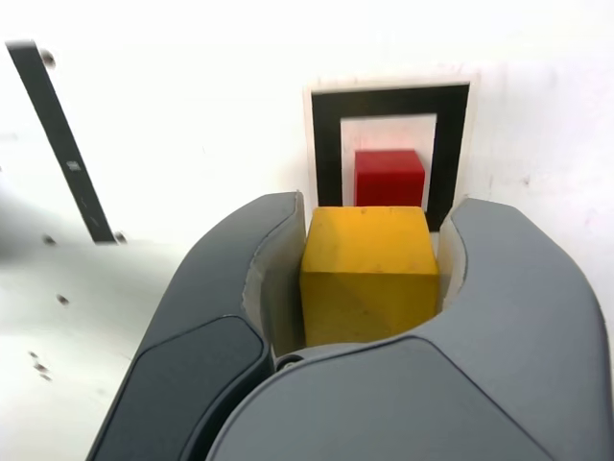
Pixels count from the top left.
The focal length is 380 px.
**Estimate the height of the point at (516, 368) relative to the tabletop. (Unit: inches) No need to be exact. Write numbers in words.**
Eight inches

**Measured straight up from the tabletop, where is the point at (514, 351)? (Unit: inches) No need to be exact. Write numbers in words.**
Eight inches

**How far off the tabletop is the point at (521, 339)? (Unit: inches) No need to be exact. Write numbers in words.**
Eight inches

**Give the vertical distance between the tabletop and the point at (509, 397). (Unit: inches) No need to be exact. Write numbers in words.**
Eight inches

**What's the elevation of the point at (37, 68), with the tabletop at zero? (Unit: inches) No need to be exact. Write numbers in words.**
Zero inches

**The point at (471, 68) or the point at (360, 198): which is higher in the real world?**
The point at (360, 198)

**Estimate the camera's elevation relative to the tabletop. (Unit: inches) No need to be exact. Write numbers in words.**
Ten inches

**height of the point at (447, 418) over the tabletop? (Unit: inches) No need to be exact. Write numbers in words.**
Nine inches

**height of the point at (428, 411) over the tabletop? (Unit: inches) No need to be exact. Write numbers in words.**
Eight inches

